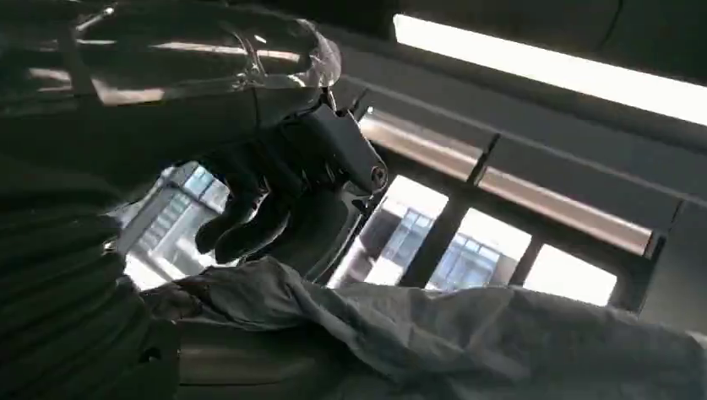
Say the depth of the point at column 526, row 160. Around 2.38 m.
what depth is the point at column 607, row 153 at Around 2.11 m.
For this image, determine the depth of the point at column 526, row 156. Around 2.39 m.
